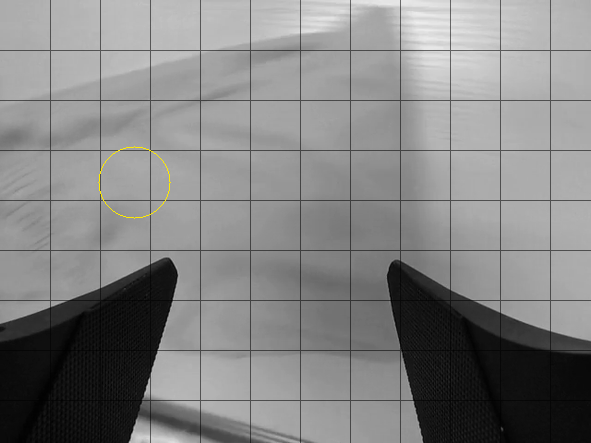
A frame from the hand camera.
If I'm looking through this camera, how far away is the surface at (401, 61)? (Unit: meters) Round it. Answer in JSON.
{"result_m": 0.25}

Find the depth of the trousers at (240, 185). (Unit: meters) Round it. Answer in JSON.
{"result_m": 0.30}

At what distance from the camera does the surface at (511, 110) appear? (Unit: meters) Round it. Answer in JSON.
{"result_m": 0.24}

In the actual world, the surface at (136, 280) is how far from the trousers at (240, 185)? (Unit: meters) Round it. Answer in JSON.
{"result_m": 0.19}

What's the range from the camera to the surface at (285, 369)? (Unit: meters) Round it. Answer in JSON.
{"result_m": 0.34}

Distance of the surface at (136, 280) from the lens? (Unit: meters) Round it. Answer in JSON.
{"result_m": 0.12}

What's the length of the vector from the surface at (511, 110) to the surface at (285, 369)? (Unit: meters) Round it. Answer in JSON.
{"result_m": 0.28}

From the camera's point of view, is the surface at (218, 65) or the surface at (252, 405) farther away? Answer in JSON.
{"result": "surface at (252, 405)"}

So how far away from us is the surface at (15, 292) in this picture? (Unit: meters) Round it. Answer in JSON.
{"result_m": 0.41}

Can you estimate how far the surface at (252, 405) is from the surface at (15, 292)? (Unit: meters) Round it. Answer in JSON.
{"result_m": 0.30}

